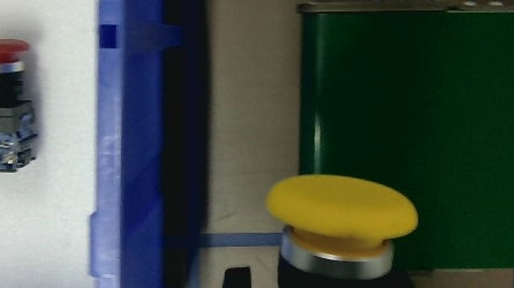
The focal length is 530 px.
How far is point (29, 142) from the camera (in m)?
0.33
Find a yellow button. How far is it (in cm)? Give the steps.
Location: (364, 212)
Edge pixels: (269, 192), (416, 226)
Size in the image = √((416 - 269)² + (226 - 192)²) = 151 px
Actual size ≈ 4.2 cm
Depth = focal length × actual size / size in the image = 530 × 4.2 / 151 = 14.7 cm
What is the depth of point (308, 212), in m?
0.14
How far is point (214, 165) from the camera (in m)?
0.38
